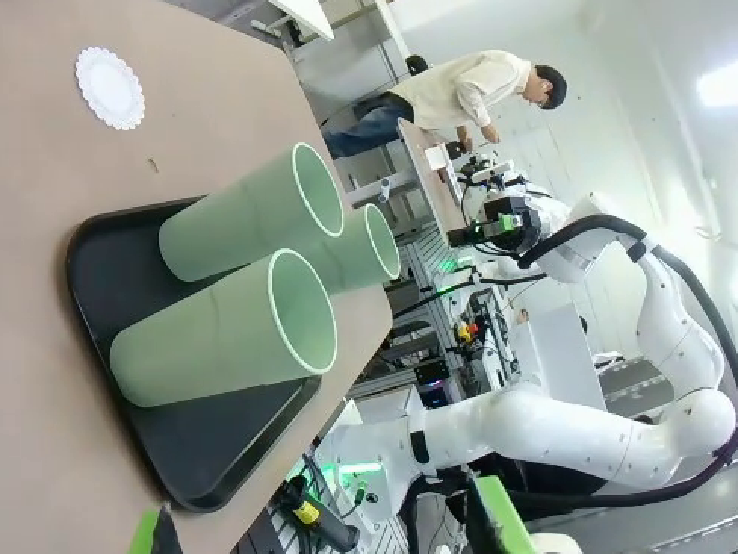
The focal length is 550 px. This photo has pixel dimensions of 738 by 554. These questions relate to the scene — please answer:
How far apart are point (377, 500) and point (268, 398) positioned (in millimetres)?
527

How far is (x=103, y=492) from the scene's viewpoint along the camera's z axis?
32.7 cm

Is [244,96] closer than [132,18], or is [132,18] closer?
[132,18]

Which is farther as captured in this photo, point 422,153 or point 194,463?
point 422,153

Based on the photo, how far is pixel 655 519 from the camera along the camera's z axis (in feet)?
10.643

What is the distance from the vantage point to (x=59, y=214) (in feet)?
1.182

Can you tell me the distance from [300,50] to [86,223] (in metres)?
3.287

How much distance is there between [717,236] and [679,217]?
45.7 centimetres

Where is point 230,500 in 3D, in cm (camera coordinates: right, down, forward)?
(-12.3, 20.0, 45.1)

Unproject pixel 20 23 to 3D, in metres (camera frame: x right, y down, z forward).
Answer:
(-0.280, -0.211, 0.348)

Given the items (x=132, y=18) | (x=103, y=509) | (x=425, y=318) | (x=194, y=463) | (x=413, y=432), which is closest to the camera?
(x=103, y=509)

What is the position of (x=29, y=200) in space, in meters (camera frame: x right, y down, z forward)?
(-0.240, -0.056, 0.334)

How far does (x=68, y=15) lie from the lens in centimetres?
40.6

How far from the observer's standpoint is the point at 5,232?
309mm

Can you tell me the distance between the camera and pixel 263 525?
0.691 meters

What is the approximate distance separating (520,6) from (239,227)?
3.951m

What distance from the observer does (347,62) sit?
3.333 m

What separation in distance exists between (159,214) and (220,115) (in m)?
0.206

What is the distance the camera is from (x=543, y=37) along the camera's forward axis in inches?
151.96

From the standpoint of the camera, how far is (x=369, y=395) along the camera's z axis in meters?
2.405

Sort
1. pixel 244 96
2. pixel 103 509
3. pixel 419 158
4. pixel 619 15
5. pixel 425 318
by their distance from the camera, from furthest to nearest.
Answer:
pixel 619 15 > pixel 425 318 > pixel 419 158 > pixel 244 96 > pixel 103 509

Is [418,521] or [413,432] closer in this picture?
[413,432]

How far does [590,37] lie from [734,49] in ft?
4.648
